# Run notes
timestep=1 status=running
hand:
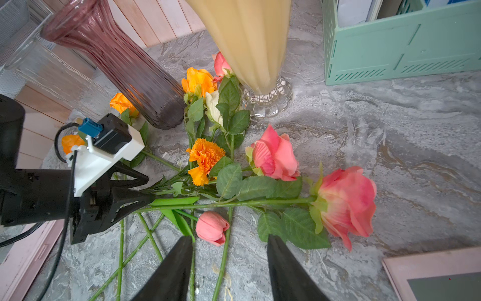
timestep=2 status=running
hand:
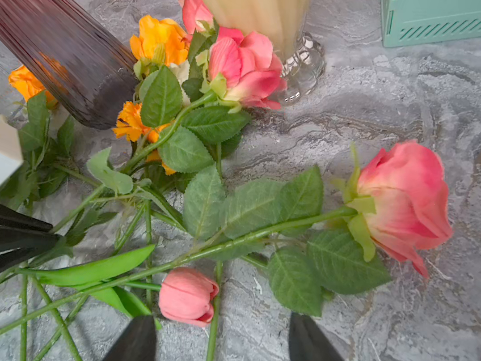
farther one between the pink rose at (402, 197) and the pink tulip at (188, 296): pink tulip
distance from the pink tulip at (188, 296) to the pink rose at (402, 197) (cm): 16.3
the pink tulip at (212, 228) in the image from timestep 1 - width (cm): 3.9
